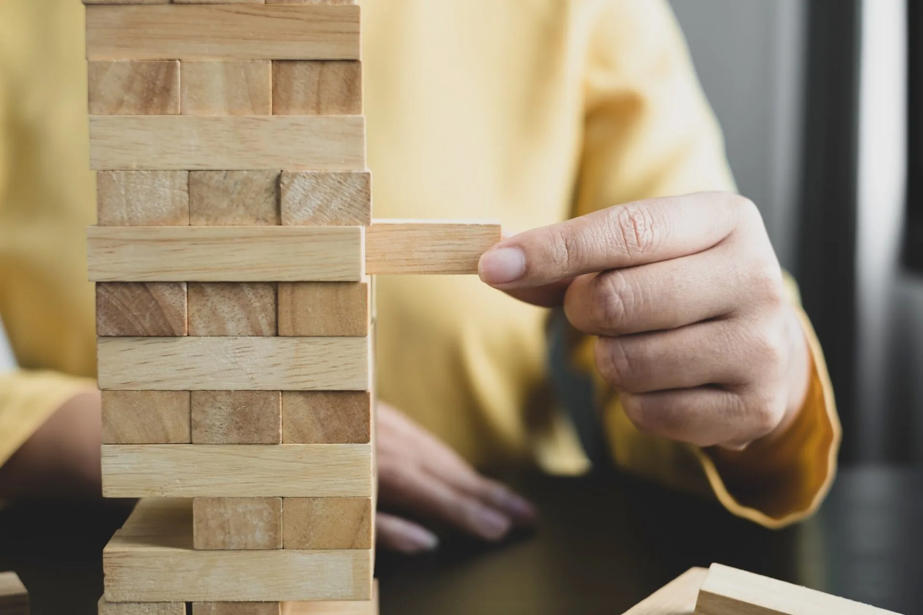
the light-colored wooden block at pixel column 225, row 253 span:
75mm
